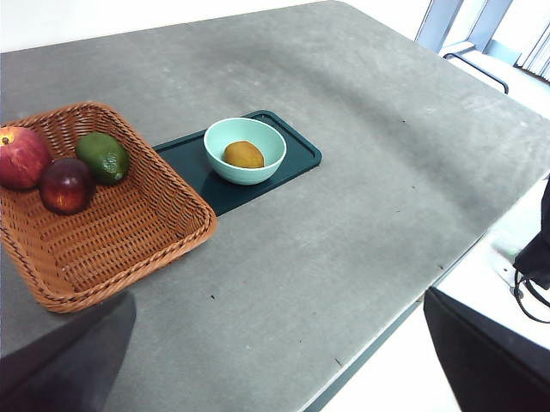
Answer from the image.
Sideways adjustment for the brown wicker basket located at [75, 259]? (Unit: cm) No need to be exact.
Best guess: 24 cm to the left.

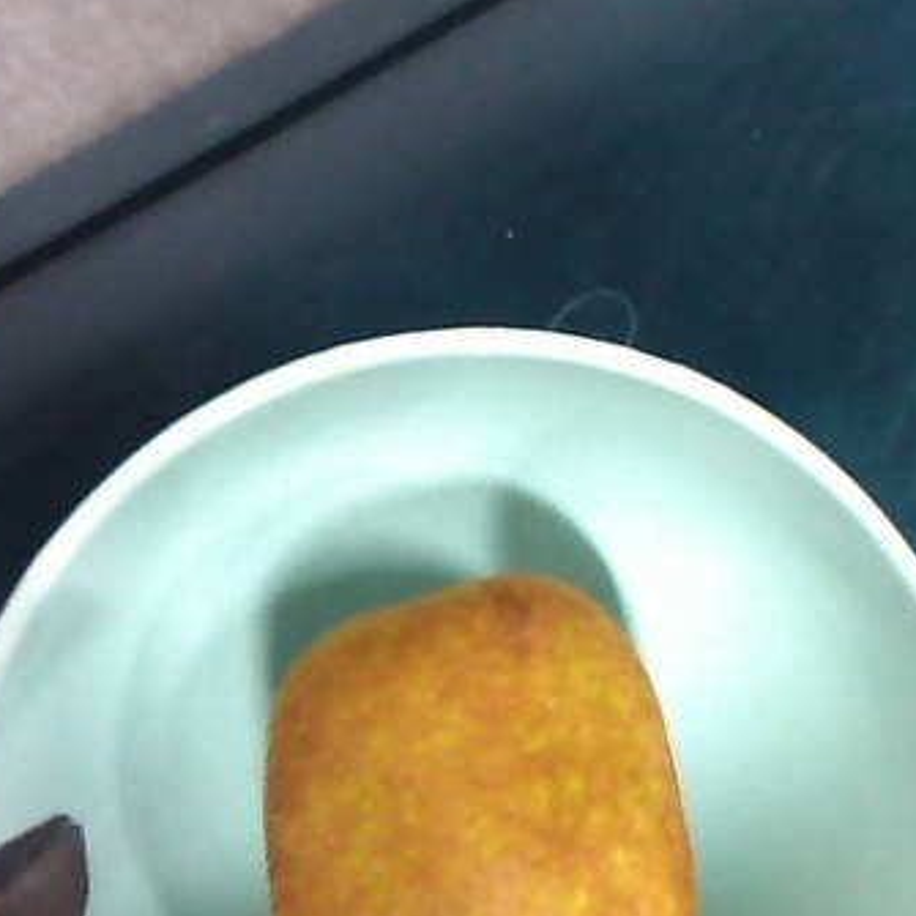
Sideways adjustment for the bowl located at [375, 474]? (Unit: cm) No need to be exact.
Best guess: 3 cm to the left.

